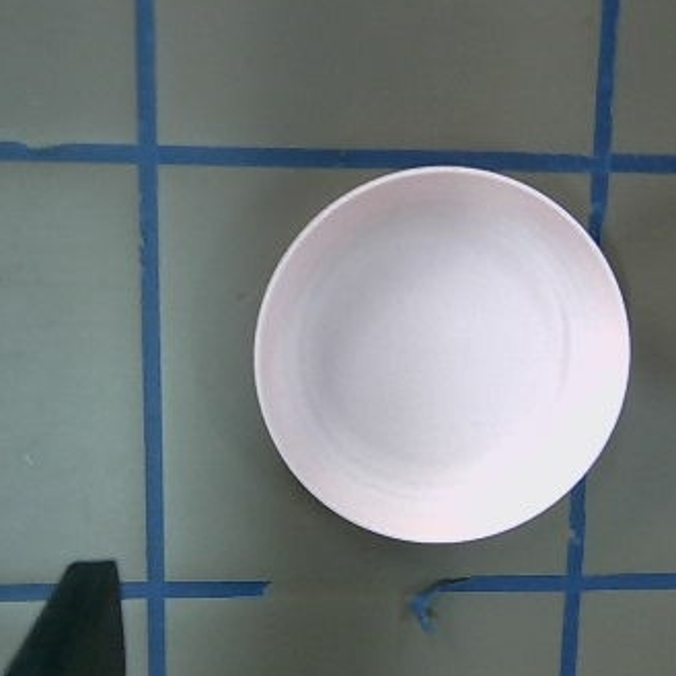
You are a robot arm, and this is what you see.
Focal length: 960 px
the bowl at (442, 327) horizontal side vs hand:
right
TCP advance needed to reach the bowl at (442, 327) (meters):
0.363
